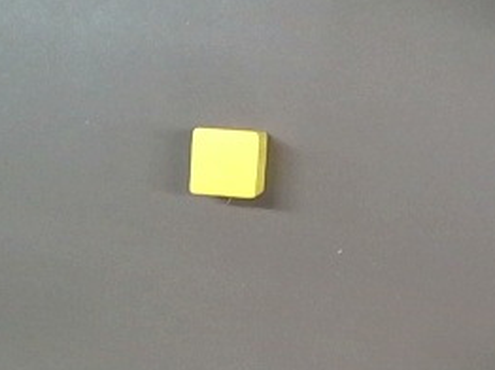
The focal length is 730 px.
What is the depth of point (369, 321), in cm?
60.2
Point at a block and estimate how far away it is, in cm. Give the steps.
Location: (229, 163)
Edges: (190, 161), (270, 166)
Apparent size = sqrt((270 - 190)**2 + (166 - 161)**2) = 80 px
Real size ~ 6.0 cm
Distance from the camera = focal length * real size / apparent size = 730 * 6.0 / 80 = 54.8 cm
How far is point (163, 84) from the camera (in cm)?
58.8
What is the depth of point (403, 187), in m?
0.591
